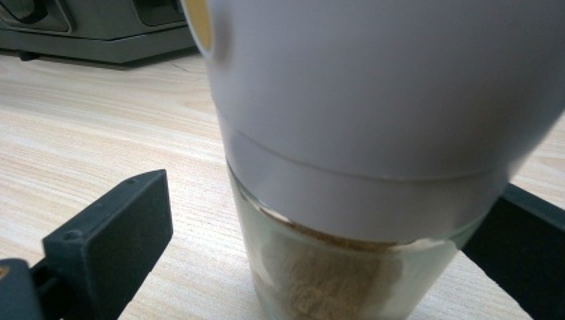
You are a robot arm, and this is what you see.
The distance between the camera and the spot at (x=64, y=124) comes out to 24.8 cm.
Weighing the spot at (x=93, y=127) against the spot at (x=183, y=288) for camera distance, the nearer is the spot at (x=183, y=288).
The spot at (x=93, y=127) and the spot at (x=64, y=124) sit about 2.8 cm from each other.
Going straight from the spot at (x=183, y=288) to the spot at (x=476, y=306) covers 13.4 cm.
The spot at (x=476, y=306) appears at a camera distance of 12.9 cm.
